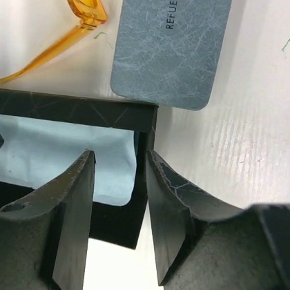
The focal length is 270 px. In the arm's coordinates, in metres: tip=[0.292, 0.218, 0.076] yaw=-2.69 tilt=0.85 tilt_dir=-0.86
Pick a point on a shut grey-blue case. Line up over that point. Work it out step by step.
Shut grey-blue case: at (175, 28)
Spot straight below the gripper: (139, 142)
Error right in the picture ≈ 0.026 m
Error up in the picture ≈ 0.075 m
Picture right, in the arm's axes = (cos(yaw), sin(yaw)) = (cos(-2.69), sin(-2.69)) = (-0.900, -0.436)
Picture up, in the arm's axes = (-sin(yaw), cos(yaw)) = (0.436, -0.900)
Move = error right × picture right + error up × picture up = 0.026 × (-0.900, -0.436) + 0.075 × (0.436, -0.900) = (0.009, -0.079) m
New position = tip + move = (0.292, 0.218) + (0.009, -0.079) = (0.301, 0.139) m
Distance to move = √(0.009² + (-0.079)²) = 0.080 m
Already lined up (within 0.02 m)? 0.080 ≥ 0.02, so no
